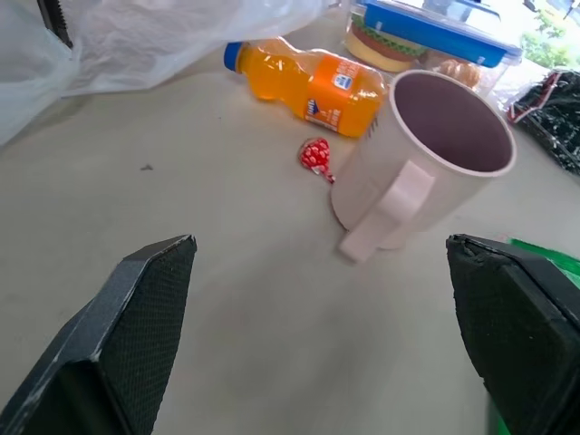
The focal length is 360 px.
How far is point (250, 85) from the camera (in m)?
0.318
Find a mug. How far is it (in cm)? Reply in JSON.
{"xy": [427, 154], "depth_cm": 18.0}
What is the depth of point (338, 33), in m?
0.457
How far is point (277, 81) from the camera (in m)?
0.302
